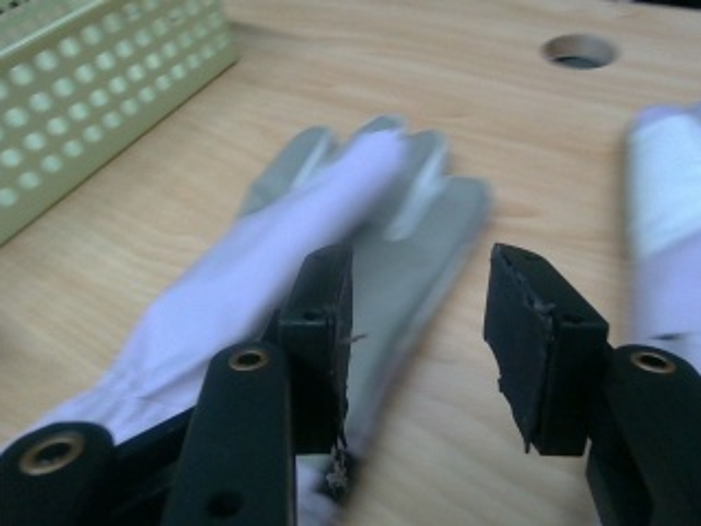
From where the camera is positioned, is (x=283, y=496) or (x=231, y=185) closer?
(x=283, y=496)

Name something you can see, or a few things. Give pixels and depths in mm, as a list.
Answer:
- grey glove (239, 286): 176 mm

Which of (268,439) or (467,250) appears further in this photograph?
(467,250)

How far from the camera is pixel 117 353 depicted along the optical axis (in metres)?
0.216

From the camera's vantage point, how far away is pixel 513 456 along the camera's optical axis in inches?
6.49

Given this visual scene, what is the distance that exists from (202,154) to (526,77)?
217 millimetres

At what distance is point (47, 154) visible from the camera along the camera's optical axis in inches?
10.71

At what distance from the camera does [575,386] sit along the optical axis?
2.85 inches

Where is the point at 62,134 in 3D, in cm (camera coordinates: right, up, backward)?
(-16.2, 7.2, -27.5)

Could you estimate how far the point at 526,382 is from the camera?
8.0cm

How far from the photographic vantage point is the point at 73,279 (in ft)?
0.815

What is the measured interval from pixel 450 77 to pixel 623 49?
12.2 centimetres

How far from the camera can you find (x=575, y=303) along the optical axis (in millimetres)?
76

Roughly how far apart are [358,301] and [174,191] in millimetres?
155

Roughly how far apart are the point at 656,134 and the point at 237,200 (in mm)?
218

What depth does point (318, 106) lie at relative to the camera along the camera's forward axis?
1.049ft

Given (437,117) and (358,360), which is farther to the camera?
(437,117)

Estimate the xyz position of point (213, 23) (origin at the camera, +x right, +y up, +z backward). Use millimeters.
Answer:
(-96, 169, -339)
